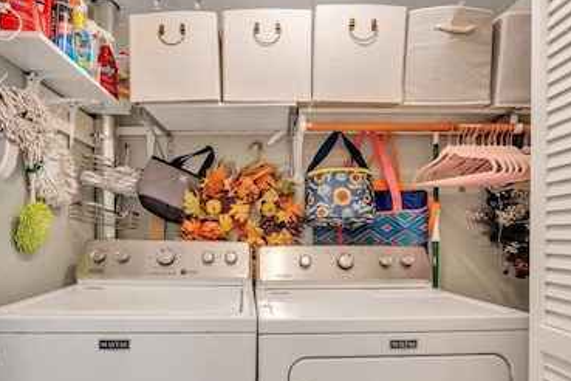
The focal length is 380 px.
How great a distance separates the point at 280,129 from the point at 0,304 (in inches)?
60.2

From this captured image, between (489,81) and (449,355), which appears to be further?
(489,81)

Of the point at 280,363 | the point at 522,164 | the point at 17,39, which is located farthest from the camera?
the point at 522,164

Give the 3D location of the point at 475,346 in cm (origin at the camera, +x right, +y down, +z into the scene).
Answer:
(56, 47, 110)

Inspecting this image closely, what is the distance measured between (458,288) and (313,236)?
3.01ft

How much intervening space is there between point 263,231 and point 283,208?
0.17 metres

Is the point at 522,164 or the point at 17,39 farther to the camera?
the point at 522,164

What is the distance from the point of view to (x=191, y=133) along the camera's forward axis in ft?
7.37

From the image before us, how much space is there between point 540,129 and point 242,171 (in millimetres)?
1460

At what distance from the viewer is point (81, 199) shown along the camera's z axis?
1.98 meters

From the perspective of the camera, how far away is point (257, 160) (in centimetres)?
224

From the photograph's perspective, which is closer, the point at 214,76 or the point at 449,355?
the point at 449,355

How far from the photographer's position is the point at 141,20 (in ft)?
5.54

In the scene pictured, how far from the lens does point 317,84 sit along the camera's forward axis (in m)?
1.70

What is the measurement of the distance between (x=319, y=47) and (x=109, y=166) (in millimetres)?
1230

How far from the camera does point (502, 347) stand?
1107 mm

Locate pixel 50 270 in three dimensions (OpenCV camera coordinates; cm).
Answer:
(-108, 37, 164)

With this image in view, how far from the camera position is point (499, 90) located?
5.63 feet

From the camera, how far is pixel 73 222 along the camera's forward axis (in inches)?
74.3

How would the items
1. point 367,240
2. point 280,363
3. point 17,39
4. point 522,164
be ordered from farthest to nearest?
1. point 367,240
2. point 522,164
3. point 17,39
4. point 280,363

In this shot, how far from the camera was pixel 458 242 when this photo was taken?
223 cm

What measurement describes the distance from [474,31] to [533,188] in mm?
967

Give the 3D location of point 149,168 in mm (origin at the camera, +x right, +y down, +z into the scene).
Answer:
(-740, -105, 2027)
